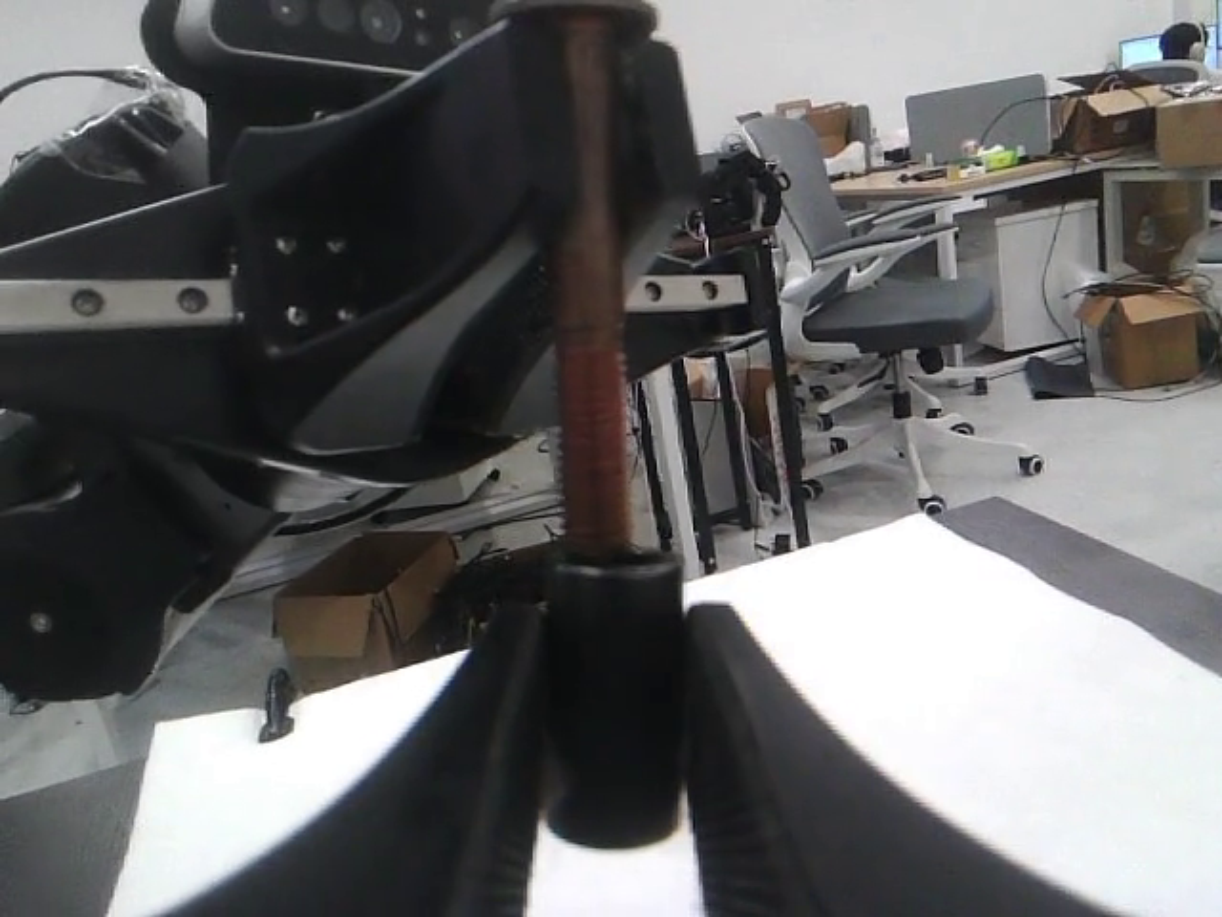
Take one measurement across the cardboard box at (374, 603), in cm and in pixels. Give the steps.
Real size ≈ 38.4 cm
Opposite edges: (279, 633), (445, 582)
Size in the image = √((445 - 279)² + (633 - 582)²) = 174 px
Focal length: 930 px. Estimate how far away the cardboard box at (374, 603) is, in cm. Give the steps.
Depth = focal length × real size / size in the image = 930 × 38.4 / 174 = 205.2 cm
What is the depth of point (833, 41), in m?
4.45
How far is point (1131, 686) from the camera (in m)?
0.51
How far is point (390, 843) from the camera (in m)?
0.07
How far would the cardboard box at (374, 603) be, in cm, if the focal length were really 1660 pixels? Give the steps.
Depth = focal length × real size / size in the image = 1660 × 38.4 / 174 = 366.3 cm
